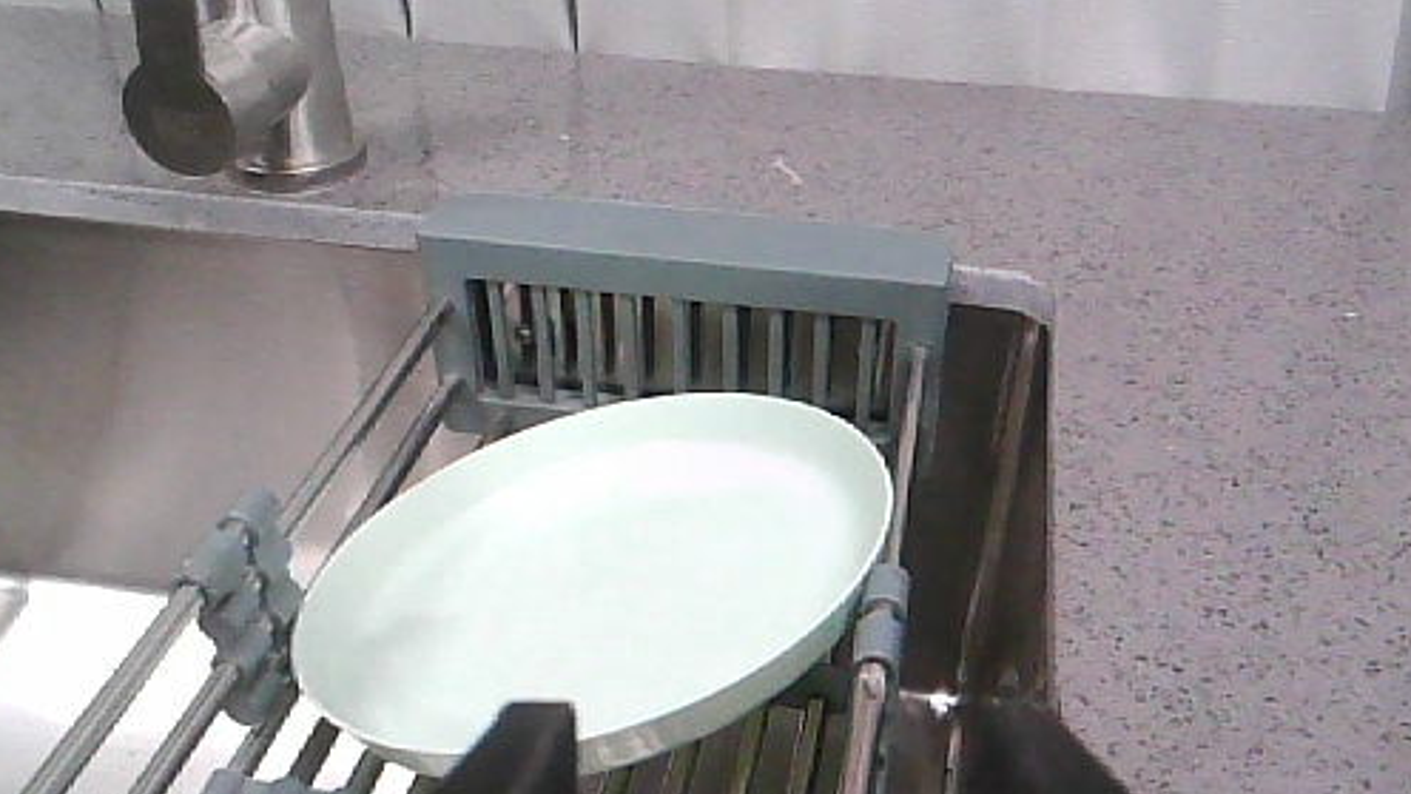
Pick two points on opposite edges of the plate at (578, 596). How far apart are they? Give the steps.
Physical size ≈ 17.6 cm
Edges: (301, 689), (890, 492)
Apparent size = √((890 - 301)² + (689 - 492)²) = 621 px
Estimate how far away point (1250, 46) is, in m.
0.62
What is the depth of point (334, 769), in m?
0.41
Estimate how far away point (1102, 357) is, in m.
0.46
